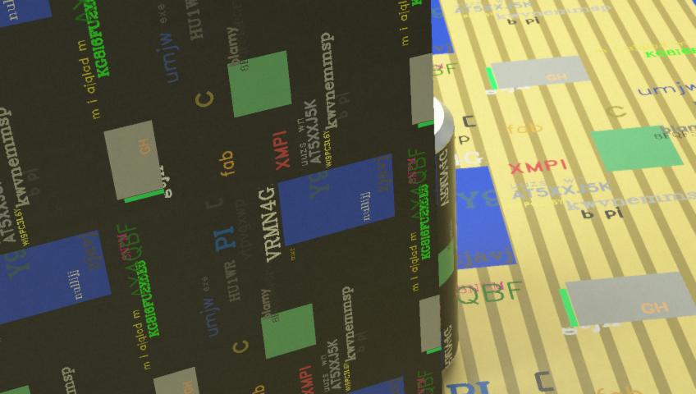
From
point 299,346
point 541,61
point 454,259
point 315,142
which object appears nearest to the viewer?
point 315,142

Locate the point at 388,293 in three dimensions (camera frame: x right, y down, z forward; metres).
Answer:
(0.014, 0.033, 0.440)

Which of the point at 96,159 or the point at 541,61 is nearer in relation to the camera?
the point at 96,159

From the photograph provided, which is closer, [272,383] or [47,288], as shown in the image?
[47,288]

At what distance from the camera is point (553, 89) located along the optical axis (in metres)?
0.761

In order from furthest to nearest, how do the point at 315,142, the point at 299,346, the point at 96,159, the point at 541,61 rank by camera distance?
1. the point at 541,61
2. the point at 299,346
3. the point at 315,142
4. the point at 96,159

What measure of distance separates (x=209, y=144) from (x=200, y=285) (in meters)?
0.052

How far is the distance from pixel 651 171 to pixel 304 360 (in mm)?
307

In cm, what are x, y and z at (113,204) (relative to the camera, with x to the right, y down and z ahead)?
(-7.0, 0.2, 38.2)

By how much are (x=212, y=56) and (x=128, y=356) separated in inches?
4.24

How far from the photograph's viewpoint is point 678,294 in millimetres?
597

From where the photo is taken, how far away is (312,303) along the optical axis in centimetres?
43.0

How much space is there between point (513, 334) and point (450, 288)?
0.190 feet

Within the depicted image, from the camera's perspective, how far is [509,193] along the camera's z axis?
674 millimetres

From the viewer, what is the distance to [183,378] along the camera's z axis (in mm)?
426

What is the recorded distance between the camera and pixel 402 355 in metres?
0.458

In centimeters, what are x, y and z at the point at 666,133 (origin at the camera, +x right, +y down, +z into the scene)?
(17.8, -3.6, 71.3)

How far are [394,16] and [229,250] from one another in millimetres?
91

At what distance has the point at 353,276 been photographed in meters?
0.430

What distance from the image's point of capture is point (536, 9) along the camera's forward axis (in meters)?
0.849

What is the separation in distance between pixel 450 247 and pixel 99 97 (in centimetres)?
20.6

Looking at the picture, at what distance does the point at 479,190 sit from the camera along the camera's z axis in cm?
67.9

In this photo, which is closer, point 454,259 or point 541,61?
point 454,259
